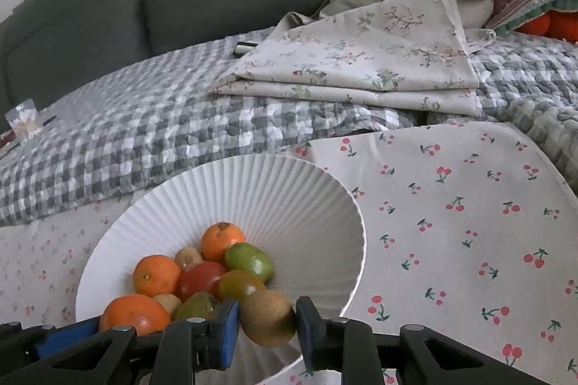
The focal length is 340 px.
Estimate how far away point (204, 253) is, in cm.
24.9
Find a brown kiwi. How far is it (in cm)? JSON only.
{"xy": [268, 318], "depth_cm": 12.4}
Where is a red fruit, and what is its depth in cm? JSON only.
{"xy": [201, 278], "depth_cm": 21.7}
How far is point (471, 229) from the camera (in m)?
0.208
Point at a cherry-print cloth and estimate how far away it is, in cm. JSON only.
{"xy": [473, 228], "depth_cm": 20.9}
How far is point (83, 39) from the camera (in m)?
0.765
